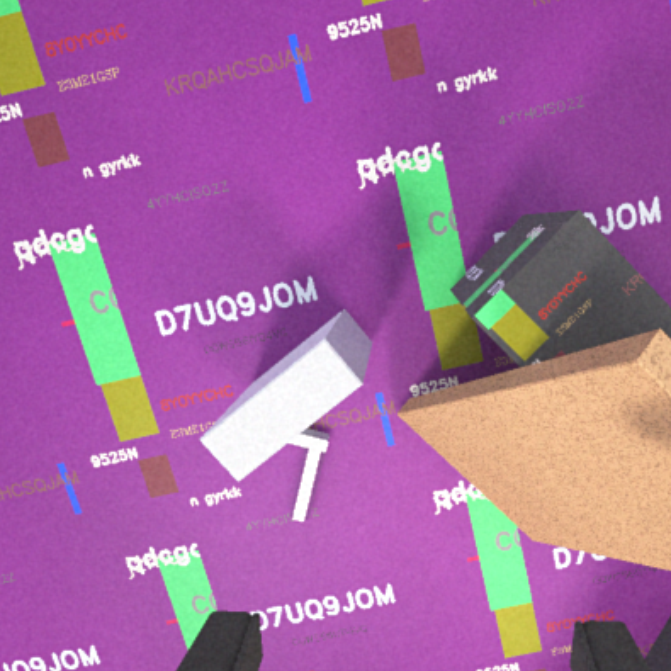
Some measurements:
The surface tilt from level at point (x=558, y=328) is 0°.
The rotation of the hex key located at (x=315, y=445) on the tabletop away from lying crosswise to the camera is 77°.
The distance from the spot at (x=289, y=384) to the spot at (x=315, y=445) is 9 cm.
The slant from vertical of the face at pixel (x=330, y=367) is 89°.
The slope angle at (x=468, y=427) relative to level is 64°.
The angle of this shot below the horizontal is 80°.
